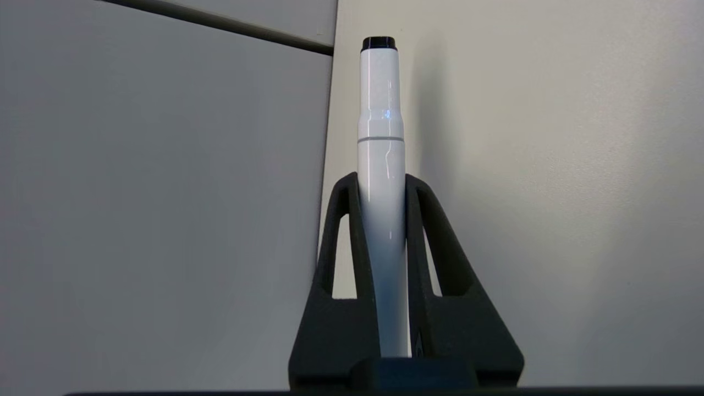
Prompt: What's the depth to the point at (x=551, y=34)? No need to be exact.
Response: 13 cm

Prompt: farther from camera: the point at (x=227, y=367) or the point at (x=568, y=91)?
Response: the point at (x=227, y=367)

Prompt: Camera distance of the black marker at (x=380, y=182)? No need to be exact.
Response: 11 cm

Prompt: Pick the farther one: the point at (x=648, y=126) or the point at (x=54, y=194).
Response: the point at (x=54, y=194)

